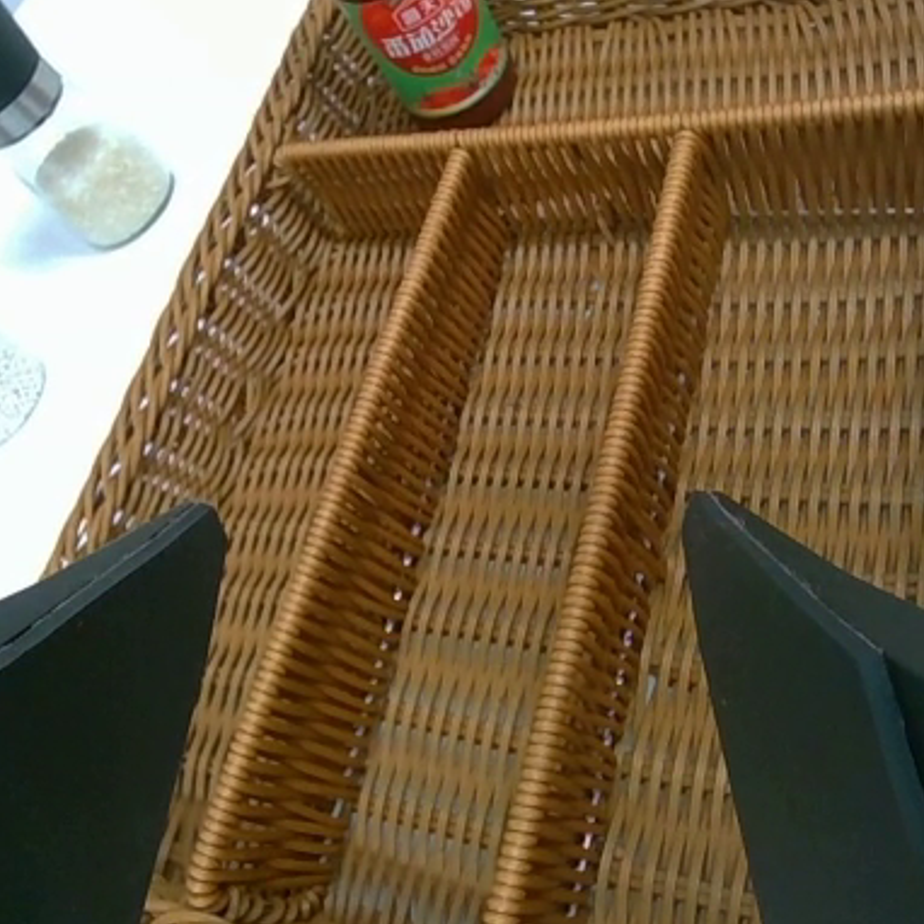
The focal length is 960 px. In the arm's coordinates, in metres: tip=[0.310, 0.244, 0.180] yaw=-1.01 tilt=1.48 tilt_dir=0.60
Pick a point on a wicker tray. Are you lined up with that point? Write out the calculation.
Wicker tray: at (746, 255)
Going straight down, the gripper lands at: (686, 741)
Error right in the image ≈ 0.045 m
Error up in the image ≈ 0.157 m
Image right, in the arm's axes = (cos(yaw), sin(yaw)) = (cos(-1.01), sin(-1.01)) = (0.532, -0.847)
Image up, in the arm's axes = (-sin(yaw), cos(yaw)) = (0.847, 0.532)
Move = error right × image right + error up × image up = 0.045 × (0.532, -0.847) + 0.157 × (0.847, 0.532) = (0.157, 0.045) m
Target = tip + move = (0.310, 0.244) + (0.157, 0.045) = (0.467, 0.289) m
Length of the move = √(0.157² + 0.045²) = 0.163 m
Lined up (within 0.02 m)? 0.163 ≥ 0.02, so no
